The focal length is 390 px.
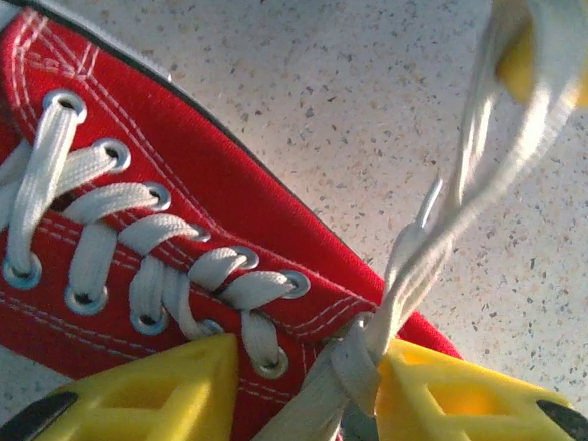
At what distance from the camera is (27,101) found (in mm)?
95

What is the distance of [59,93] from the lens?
0.099 m

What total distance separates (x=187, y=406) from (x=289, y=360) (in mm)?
32

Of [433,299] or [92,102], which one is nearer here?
[92,102]

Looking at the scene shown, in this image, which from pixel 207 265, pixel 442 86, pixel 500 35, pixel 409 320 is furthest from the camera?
pixel 442 86

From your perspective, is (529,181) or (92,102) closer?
(92,102)

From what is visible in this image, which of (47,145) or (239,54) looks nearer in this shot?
(47,145)

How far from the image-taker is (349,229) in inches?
6.38

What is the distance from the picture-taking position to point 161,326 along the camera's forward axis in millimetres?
92

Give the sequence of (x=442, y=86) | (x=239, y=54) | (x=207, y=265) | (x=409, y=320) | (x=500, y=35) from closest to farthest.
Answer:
(x=500, y=35), (x=207, y=265), (x=409, y=320), (x=239, y=54), (x=442, y=86)

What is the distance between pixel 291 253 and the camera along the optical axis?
0.119 m

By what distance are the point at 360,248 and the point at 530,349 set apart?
10.2 centimetres

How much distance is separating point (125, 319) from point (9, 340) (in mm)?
33

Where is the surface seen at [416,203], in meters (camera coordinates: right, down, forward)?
(0.054, -0.007, 0.171)

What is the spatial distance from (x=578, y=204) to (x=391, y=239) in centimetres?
11.1

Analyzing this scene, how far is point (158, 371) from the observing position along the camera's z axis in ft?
0.238

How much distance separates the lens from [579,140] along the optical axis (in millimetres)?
201

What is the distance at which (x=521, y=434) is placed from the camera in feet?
0.187

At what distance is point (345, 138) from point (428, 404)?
12.0cm

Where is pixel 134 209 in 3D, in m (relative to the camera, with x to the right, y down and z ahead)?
(-0.040, -0.003, 0.098)

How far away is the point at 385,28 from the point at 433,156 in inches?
2.42

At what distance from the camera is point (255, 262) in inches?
3.87

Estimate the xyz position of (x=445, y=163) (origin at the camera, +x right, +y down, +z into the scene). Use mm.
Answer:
(69, -26, 177)
